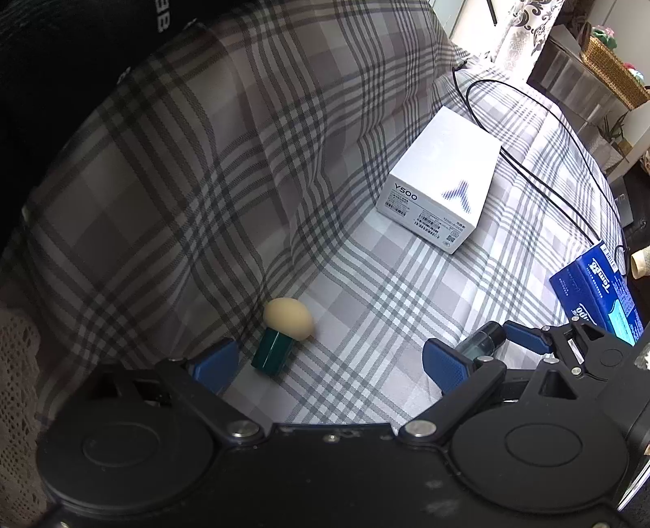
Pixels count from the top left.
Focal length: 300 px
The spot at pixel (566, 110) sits 60 cm from the camera.
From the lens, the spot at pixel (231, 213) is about 18 cm away.
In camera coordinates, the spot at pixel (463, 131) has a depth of 31 cm.
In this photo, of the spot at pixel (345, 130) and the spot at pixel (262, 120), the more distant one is the spot at pixel (345, 130).
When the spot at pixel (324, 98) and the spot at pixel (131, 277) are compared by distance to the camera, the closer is the spot at pixel (131, 277).
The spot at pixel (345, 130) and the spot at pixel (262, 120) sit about 9 cm from each other.
